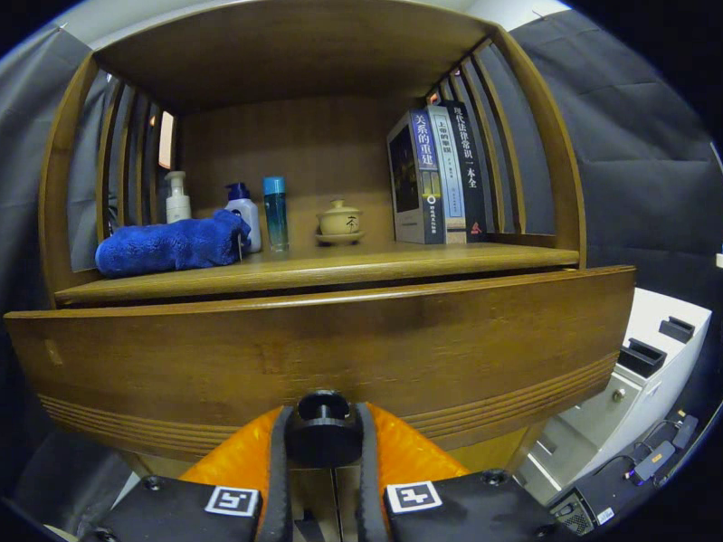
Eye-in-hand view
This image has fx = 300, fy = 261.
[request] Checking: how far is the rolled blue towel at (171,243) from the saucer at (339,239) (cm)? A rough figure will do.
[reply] 29 centimeters
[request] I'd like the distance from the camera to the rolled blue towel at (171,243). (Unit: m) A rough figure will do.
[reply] 0.26 meters
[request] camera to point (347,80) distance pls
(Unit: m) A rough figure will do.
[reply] 0.47 meters
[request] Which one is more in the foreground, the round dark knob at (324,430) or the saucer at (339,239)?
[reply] the round dark knob
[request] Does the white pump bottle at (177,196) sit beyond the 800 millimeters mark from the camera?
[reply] no
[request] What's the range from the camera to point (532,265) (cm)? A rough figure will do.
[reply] 25 centimeters
